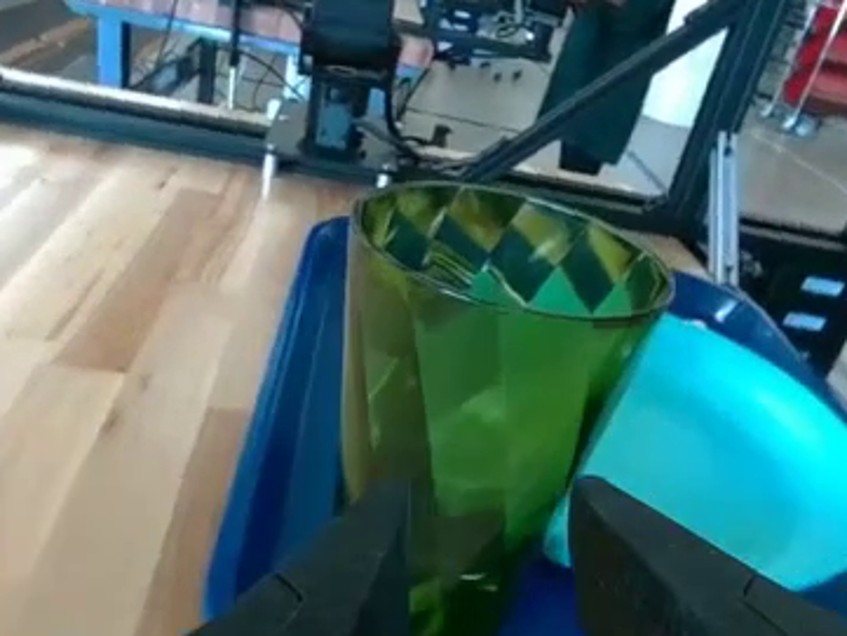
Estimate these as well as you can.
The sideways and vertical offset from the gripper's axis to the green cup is zero centimetres left and one centimetre up.
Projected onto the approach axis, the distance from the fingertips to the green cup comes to eight centimetres.
